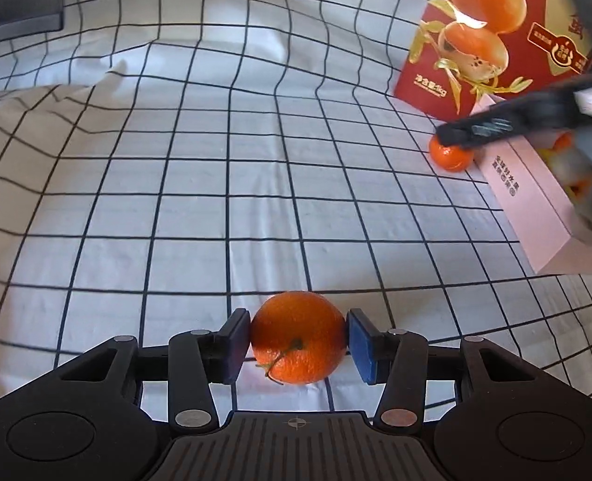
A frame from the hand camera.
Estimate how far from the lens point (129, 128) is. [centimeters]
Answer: around 26.9 centimetres
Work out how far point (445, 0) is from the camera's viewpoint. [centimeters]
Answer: around 29.7 centimetres
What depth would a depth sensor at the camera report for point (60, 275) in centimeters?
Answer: around 17.4 centimetres
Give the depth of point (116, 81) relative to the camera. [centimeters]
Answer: around 28.2 centimetres
